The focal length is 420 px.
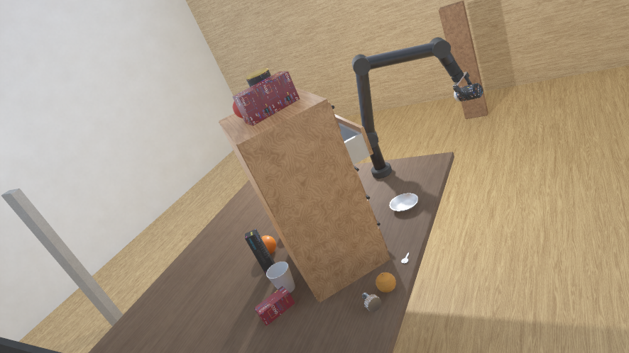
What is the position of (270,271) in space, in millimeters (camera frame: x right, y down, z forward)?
(-151, 328, 1457)

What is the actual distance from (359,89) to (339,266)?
75.2 cm

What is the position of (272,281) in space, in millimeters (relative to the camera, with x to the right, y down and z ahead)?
(-139, 354, 1413)

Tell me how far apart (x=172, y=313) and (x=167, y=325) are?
0.06m

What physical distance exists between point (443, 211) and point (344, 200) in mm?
1579

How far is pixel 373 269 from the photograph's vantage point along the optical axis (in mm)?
1382

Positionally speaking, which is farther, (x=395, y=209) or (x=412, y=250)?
(x=395, y=209)

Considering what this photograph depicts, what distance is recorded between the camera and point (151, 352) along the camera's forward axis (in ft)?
4.77

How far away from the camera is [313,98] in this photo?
1196mm

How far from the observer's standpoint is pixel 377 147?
1827 millimetres

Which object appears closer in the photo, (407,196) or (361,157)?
(361,157)

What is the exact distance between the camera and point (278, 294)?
1.38 m

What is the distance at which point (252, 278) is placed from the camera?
5.254 ft

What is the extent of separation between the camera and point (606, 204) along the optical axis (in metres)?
2.19

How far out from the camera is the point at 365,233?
1326mm

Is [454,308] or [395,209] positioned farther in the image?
[454,308]

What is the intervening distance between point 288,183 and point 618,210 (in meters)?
1.87
